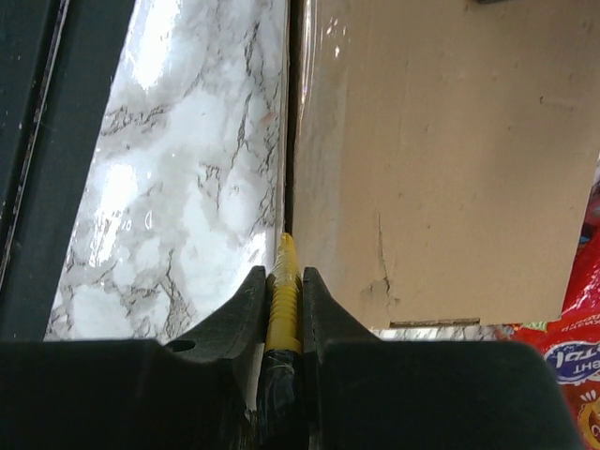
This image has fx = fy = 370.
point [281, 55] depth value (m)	0.225
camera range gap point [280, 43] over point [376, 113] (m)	0.036
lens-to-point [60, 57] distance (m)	0.207
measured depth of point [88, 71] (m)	0.211
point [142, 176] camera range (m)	0.228
